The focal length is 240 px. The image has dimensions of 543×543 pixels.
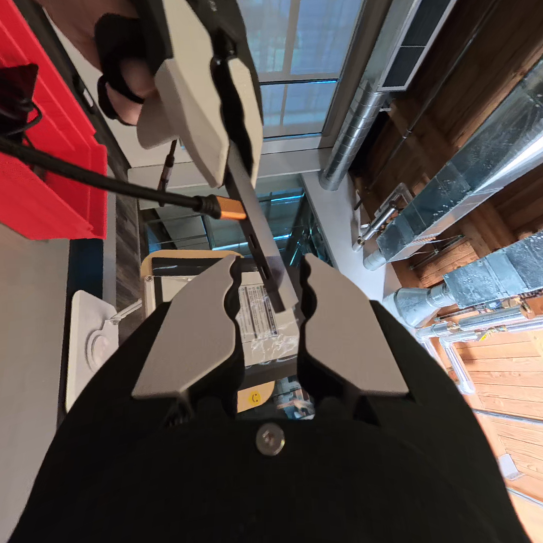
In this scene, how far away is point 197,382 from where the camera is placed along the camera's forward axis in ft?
0.215

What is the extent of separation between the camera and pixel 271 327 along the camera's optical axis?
540mm

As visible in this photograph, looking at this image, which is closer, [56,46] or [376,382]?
[376,382]

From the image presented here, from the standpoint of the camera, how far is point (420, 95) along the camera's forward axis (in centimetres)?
261.4

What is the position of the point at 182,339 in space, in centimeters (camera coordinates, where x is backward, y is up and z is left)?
(-7.8, -2.2, 2.9)

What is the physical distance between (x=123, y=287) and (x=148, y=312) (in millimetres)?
2331

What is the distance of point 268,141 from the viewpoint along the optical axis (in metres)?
3.432

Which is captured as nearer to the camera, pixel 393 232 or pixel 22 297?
pixel 22 297

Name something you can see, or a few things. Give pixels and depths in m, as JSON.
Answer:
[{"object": "plug", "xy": [230, 208], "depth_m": 0.121}, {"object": "red bin", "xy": [47, 138], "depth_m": 0.423}]

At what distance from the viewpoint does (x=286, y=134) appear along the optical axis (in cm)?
350.8

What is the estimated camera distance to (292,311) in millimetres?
579

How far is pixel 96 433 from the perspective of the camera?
5.5 cm

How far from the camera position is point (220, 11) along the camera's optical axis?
0.141 metres

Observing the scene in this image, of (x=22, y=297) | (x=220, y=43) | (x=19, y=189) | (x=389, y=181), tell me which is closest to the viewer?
(x=220, y=43)

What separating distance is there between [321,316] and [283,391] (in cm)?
431.8

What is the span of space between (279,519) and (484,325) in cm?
243.9

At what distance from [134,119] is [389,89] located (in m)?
2.829

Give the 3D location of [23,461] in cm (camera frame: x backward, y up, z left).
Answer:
(-30.4, -23.5, 30.7)
